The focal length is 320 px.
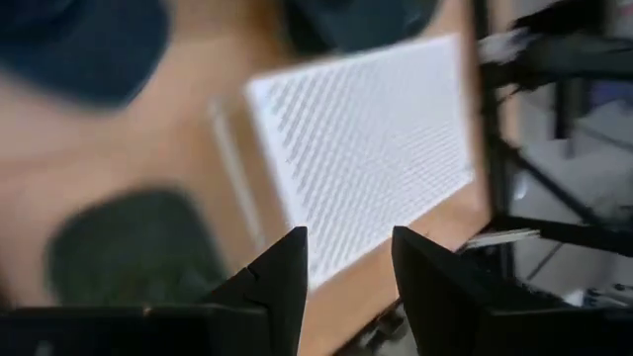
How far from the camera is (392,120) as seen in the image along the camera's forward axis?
0.376 m

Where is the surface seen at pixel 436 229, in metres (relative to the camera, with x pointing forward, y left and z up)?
(0.686, -0.252, -0.104)

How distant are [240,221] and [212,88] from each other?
0.566ft

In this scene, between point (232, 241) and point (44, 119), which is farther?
point (232, 241)

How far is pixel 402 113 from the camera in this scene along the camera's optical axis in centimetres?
38.5

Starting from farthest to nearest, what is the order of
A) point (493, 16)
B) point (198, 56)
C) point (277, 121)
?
point (493, 16) > point (198, 56) > point (277, 121)

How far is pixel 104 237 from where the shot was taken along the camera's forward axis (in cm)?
33.2

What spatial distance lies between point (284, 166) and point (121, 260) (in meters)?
0.209

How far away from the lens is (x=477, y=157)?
0.743m

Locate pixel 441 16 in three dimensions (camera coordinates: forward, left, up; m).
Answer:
(0.618, -0.238, 0.321)

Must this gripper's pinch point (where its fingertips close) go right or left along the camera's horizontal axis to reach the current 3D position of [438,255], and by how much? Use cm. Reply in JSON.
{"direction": "right", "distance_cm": 2.0}

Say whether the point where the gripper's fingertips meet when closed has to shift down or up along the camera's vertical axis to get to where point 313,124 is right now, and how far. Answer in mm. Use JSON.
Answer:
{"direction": "up", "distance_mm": 75}

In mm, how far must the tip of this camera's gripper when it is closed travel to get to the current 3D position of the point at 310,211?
213

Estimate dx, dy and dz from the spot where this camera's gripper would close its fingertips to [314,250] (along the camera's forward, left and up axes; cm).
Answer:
(21.8, 1.5, -5.2)

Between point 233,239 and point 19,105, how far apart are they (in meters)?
0.257

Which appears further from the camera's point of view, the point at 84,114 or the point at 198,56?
the point at 198,56

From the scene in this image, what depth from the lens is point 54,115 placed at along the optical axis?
30.6 centimetres

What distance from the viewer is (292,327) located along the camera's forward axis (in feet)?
0.261

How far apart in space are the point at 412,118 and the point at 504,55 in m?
0.466

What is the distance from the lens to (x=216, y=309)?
1.43 inches

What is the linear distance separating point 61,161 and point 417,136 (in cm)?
39.2

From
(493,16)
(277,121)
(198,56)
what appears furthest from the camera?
(493,16)

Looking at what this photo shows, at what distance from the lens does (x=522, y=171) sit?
81.6cm

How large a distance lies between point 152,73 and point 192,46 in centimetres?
5.6

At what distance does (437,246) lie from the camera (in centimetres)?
8.6

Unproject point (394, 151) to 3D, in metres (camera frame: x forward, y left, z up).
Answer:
(0.383, -0.090, 0.035)

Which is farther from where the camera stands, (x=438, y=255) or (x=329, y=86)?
(x=329, y=86)
